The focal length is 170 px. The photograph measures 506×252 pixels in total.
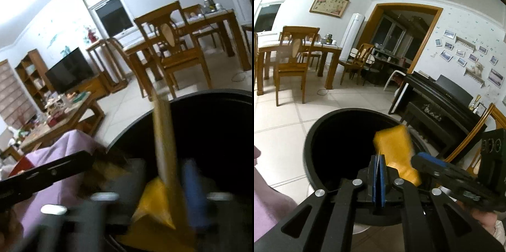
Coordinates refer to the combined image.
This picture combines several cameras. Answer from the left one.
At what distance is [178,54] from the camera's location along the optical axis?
1600 mm

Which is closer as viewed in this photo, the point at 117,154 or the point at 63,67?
the point at 117,154

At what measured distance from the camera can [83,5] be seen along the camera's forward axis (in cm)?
306.4

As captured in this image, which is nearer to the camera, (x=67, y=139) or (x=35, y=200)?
(x=35, y=200)

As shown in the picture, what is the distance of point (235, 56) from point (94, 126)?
2.387m

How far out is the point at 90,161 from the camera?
0.162m

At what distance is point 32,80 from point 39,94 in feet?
1.702

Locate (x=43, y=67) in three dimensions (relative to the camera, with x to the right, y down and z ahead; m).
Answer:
(-2.253, -1.502, 4.000)

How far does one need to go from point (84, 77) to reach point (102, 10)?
1.589m

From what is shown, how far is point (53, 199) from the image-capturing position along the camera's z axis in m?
0.261

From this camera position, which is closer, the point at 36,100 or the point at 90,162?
the point at 90,162

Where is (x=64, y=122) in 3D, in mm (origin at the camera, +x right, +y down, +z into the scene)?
(-752, -44, 1978)

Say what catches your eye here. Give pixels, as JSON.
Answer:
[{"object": "yellow wrapper", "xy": [158, 215]}]

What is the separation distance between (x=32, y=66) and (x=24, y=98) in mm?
881

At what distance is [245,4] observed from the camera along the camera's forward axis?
1975 mm

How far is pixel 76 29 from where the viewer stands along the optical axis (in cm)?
342.0

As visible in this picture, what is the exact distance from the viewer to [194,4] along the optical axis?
2605 millimetres

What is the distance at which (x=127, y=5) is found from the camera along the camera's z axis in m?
2.970
